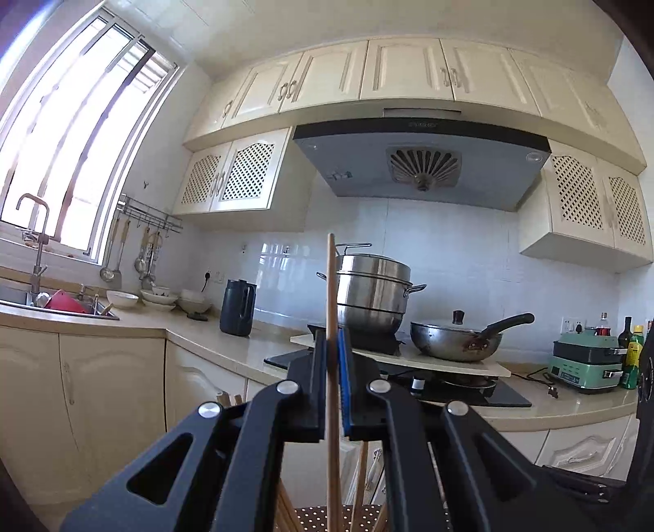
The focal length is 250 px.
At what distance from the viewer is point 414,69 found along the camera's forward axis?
76.1cm

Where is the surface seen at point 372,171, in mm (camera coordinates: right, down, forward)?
(183, -431, 987)

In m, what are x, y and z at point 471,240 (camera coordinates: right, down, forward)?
(0.653, -0.152, 1.018)

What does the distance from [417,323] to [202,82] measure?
194.3 cm

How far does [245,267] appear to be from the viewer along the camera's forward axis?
4.648ft

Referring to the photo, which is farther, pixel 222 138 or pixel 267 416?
pixel 222 138

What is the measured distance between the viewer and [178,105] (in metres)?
1.122

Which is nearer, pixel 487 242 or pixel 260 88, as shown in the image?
pixel 487 242

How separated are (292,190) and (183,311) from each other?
35.00 inches

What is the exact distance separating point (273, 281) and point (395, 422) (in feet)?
4.325

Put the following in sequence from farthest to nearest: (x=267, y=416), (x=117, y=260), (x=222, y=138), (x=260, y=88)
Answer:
1. (x=222, y=138)
2. (x=260, y=88)
3. (x=117, y=260)
4. (x=267, y=416)

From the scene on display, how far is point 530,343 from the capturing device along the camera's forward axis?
0.842m

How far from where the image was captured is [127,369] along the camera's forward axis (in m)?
0.601

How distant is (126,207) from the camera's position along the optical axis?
98.1 centimetres

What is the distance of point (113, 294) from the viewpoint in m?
0.779

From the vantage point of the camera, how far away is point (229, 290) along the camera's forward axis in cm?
101.1

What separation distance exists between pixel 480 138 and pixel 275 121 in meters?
0.903
